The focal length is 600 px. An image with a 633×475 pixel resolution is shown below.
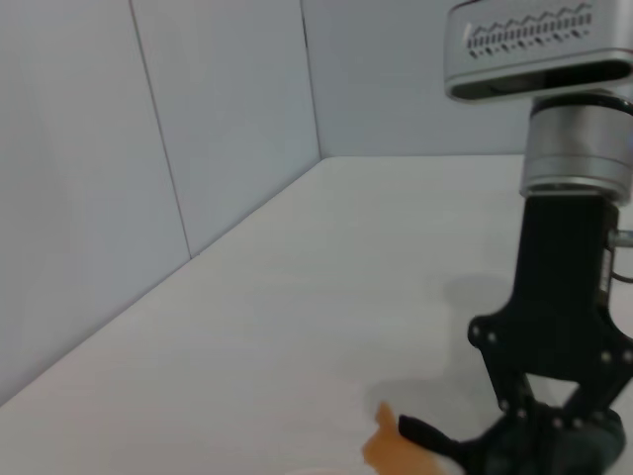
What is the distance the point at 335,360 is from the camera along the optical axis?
0.485m

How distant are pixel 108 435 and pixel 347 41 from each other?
26.32 inches

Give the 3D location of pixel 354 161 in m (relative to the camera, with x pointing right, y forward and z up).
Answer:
(0.072, 0.970, 0.126)

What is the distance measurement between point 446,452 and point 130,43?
0.460 meters

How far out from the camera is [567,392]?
424 mm

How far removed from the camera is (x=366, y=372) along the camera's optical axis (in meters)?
0.466

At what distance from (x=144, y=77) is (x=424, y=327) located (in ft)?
1.197

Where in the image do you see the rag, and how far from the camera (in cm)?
(514,450), 33.0 cm

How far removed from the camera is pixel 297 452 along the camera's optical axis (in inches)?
15.64

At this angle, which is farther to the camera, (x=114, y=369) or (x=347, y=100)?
(x=347, y=100)

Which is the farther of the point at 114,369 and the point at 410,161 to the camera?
the point at 410,161

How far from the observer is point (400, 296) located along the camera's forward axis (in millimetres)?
567

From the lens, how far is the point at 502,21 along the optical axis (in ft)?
0.914

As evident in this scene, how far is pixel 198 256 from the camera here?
0.702 metres

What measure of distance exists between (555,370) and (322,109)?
713 mm

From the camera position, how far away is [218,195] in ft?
2.417

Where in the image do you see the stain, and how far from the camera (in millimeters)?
[389,447], 392 millimeters

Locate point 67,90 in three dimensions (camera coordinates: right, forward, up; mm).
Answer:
(-208, 521, 128)

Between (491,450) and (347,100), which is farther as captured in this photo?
(347,100)
